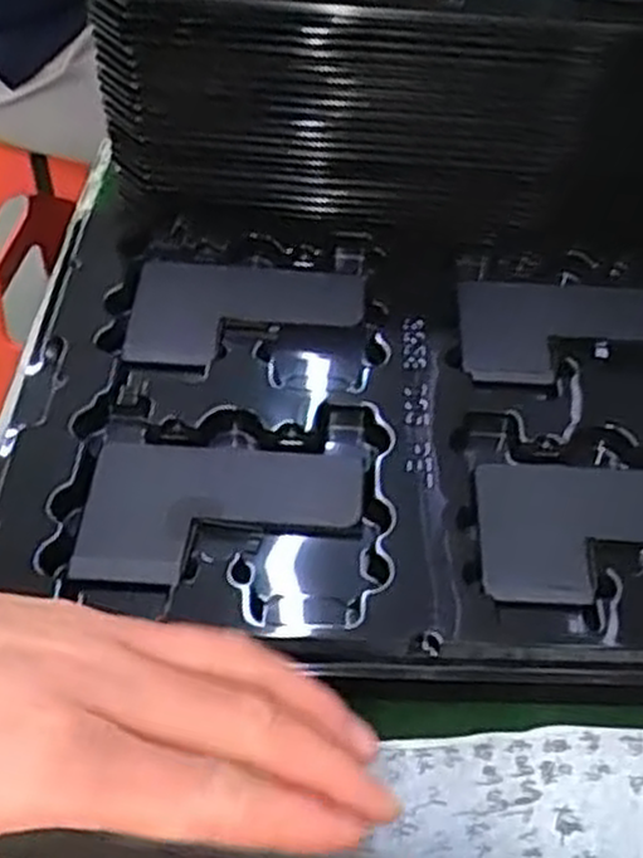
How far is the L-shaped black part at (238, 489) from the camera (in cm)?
32.8
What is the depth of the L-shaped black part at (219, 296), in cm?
39.9
